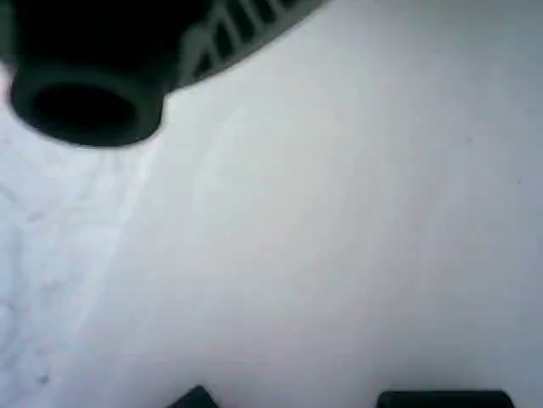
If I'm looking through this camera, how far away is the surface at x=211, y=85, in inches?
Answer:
Approximately 9.4 inches
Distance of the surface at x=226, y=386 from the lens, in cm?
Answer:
Approximately 26.4 centimetres
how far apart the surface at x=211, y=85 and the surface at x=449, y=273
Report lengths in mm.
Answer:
Approximately 198 millimetres
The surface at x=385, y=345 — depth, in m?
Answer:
Approximately 0.264 metres
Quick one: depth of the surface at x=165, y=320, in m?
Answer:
Approximately 0.257 metres
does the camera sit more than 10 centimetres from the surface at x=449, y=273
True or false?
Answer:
True
